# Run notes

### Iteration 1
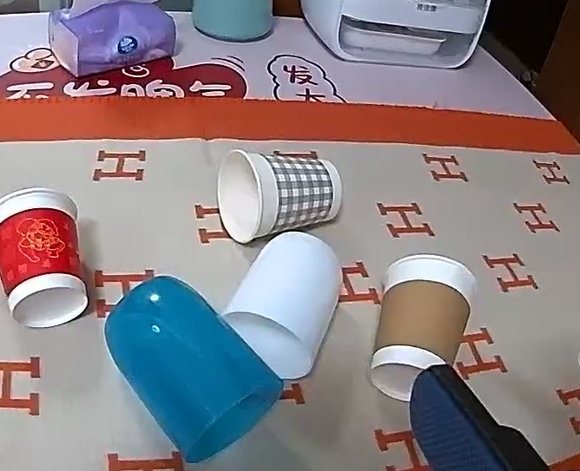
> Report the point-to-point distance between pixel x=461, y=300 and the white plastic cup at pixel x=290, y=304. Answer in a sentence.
It's about 12.3 centimetres.
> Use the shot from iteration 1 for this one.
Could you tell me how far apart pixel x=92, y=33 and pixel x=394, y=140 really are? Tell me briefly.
Roughly 37.3 centimetres in a straight line.
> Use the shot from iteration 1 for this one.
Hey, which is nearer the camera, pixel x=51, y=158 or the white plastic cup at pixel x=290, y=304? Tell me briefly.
The white plastic cup at pixel x=290, y=304, it seems.

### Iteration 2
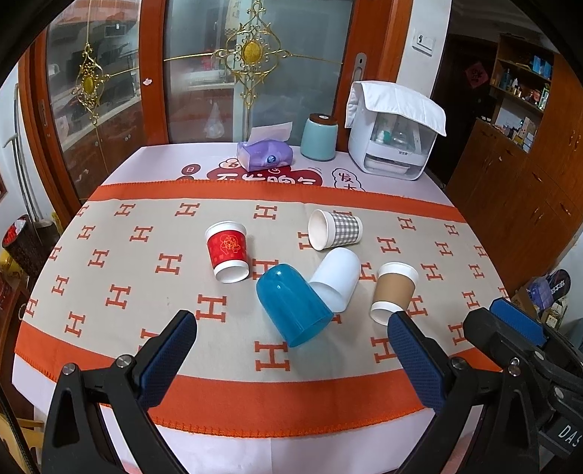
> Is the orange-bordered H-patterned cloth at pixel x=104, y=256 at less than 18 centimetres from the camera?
no
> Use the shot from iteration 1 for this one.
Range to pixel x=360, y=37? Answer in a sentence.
Pixel x=360, y=37 sits about 70.8 centimetres away.

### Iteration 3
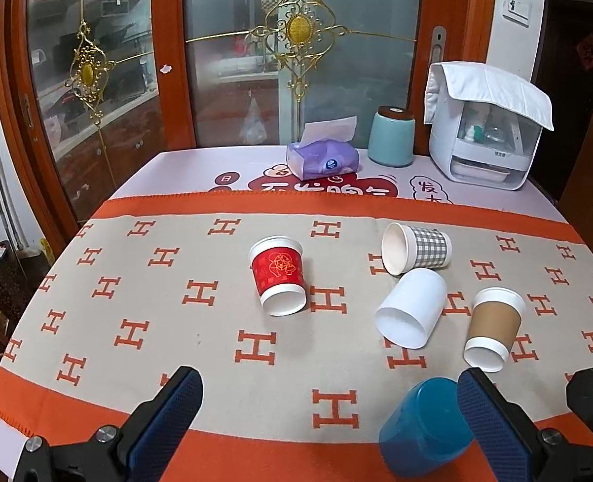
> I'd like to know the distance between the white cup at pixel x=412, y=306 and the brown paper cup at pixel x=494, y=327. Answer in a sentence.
My estimate is 10.2 centimetres.
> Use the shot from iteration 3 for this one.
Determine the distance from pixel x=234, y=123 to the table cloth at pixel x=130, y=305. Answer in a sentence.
The distance is about 62.3 centimetres.

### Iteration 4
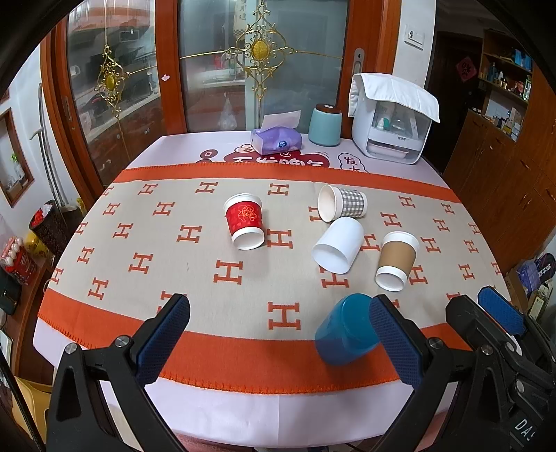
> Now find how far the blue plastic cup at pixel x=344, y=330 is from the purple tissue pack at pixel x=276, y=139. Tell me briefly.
Roughly 56.0 centimetres in a straight line.
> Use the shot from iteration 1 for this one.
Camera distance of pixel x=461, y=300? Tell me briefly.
About 36.2 centimetres.
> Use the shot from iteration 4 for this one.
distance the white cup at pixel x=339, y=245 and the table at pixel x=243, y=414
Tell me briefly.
~27.9 centimetres
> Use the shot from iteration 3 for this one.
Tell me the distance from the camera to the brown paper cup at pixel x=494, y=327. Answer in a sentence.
It's roughly 27.5 centimetres from the lens.
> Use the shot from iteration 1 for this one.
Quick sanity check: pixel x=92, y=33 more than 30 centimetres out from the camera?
yes
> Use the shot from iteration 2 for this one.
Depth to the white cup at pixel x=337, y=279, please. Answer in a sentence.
Its depth is about 32.2 centimetres.
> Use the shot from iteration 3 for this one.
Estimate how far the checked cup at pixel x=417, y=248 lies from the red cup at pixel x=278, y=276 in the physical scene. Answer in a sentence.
It's about 18.5 centimetres.
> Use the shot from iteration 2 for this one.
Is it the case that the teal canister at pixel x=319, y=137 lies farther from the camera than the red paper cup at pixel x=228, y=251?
yes
